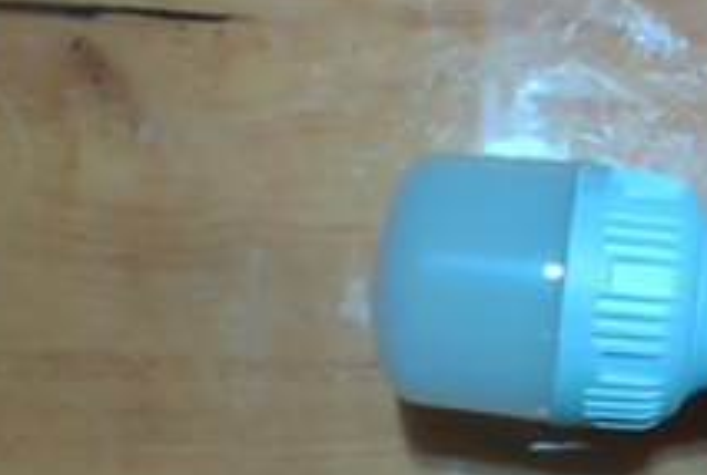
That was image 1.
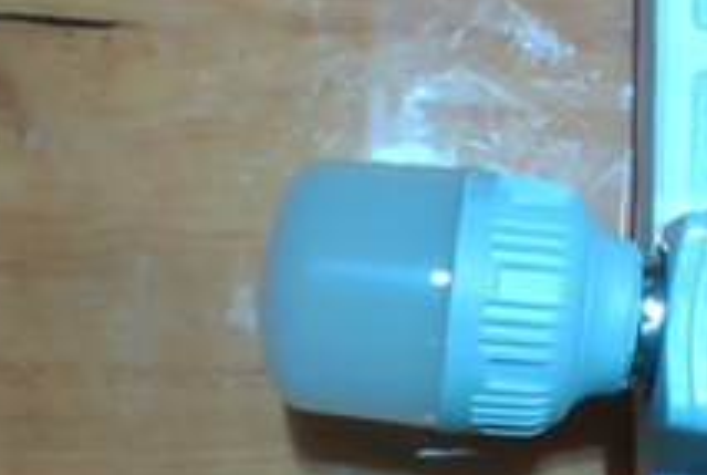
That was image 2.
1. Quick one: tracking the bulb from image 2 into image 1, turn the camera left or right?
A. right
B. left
A
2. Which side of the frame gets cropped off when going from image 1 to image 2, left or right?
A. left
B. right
A
